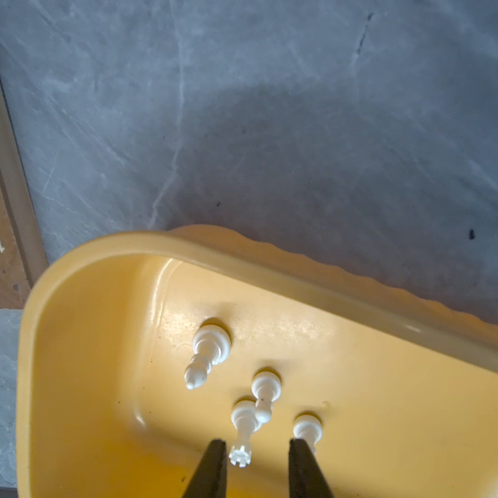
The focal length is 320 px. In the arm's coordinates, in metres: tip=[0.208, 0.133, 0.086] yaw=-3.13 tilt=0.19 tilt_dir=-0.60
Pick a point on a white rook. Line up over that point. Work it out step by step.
White rook: pixel (241, 431)
Going straight down, the gripper lands at: (274, 329)
Gap right in the picture ≈ -0.015 m
Gap up in the picture ≈ -0.051 m
Picture right, in the arm's axes = (cos(yaw), sin(yaw)) = (cos(-3.13), sin(-3.13)) = (-1.000, -0.012)
Picture up, in the arm's axes = (-sin(yaw), cos(yaw)) = (0.012, -1.000)
Move = gap right * picture right + gap up * picture up = -0.015 * (-1.000, -0.012) + (-0.051) * (0.012, -1.000) = (0.014, 0.051) m
Goal = tip + move = (0.208, 0.133) + (0.014, 0.051) = (0.222, 0.184) m
Length of the move = sqrt(0.014^2 + 0.051^2) = 0.053 m
Lined up already (within 0.02 m)? 0.053 >= 0.02, so no
